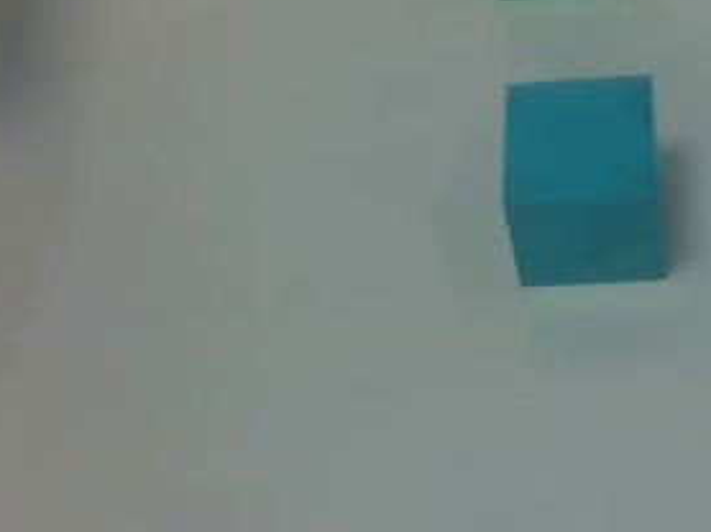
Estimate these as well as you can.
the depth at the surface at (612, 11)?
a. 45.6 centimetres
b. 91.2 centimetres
a

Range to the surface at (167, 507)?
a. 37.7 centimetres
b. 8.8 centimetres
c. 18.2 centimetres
a

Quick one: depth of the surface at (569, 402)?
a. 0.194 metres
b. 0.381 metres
b

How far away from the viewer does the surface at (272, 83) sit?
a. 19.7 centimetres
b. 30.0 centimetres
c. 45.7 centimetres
c

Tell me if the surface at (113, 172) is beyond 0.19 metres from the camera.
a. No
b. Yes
b

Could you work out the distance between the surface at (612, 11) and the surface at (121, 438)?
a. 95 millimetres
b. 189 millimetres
b

